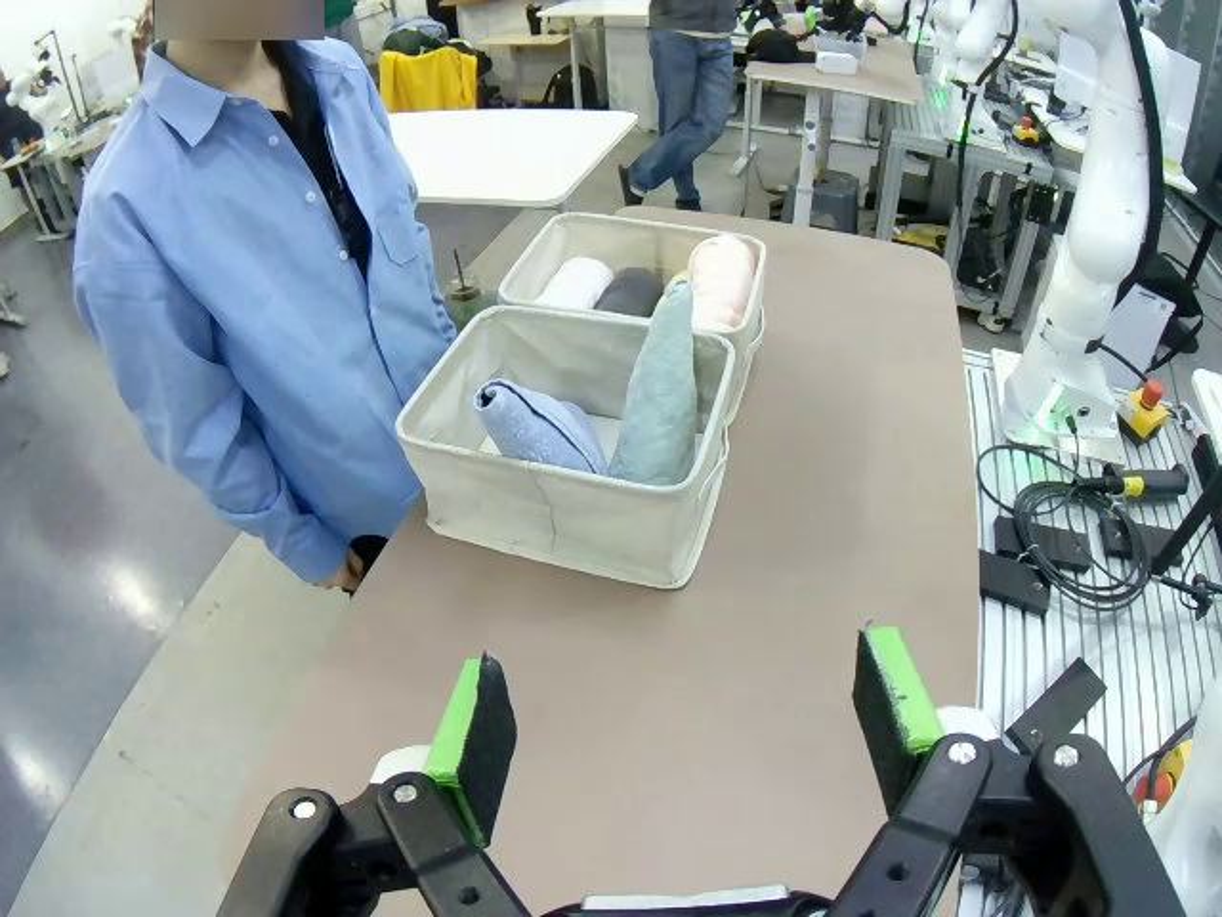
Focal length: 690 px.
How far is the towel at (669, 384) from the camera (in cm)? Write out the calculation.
Actual size ≈ 6.2 cm
Edges: (633, 376), (696, 391)
Size in the image = √((696 - 633)² + (391 - 376)²) = 65 px
Depth = focal length × actual size / size in the image = 690 × 6.2 / 65 = 65.8 cm
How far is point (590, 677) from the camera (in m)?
0.583
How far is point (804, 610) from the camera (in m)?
0.619
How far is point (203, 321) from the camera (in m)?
0.619
